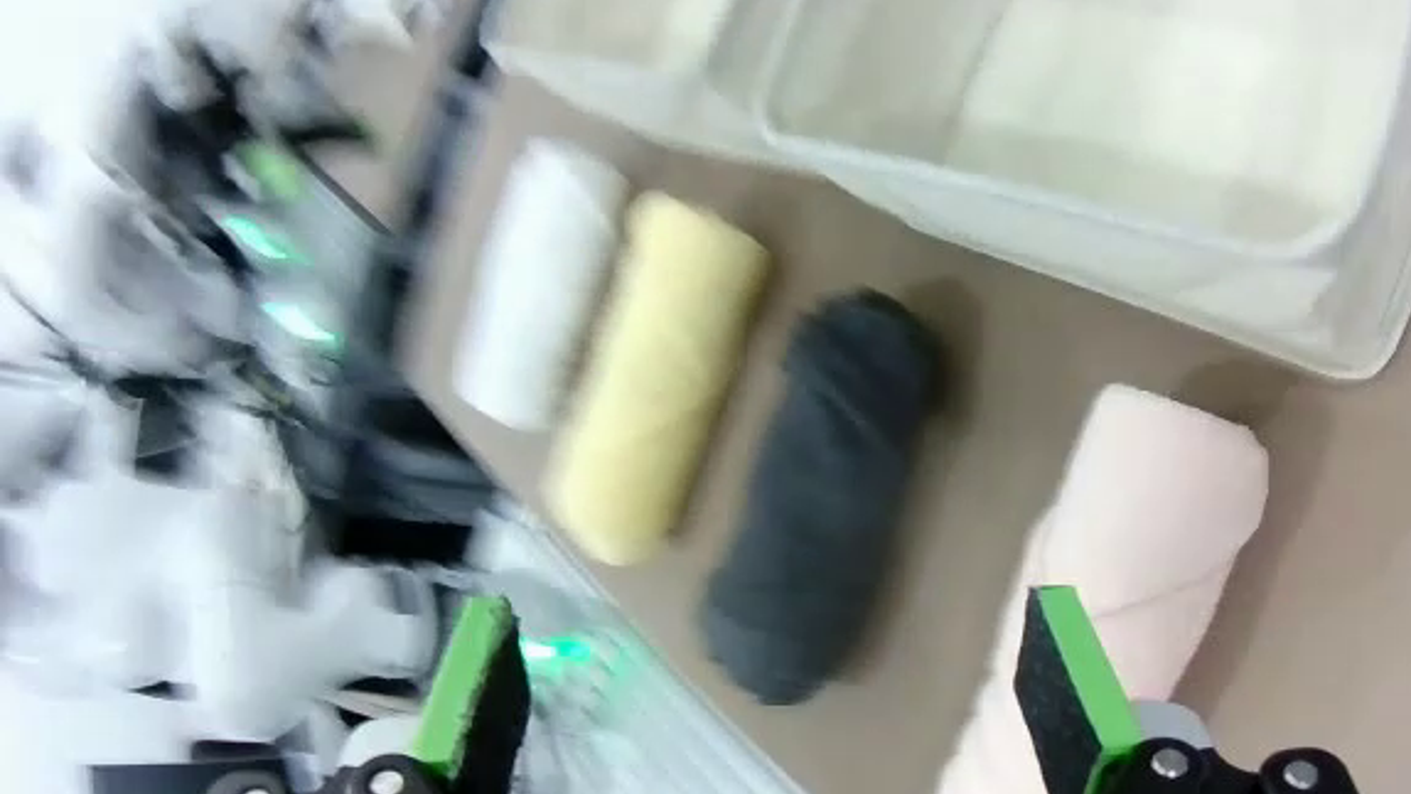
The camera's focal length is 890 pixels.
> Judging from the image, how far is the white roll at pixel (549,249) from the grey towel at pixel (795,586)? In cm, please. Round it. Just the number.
35
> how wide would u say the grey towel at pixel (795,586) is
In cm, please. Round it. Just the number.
7
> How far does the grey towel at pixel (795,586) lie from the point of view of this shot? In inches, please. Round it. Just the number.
17
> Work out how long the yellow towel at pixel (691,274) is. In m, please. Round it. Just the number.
0.23
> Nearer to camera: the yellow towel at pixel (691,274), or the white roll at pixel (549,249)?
yellow towel
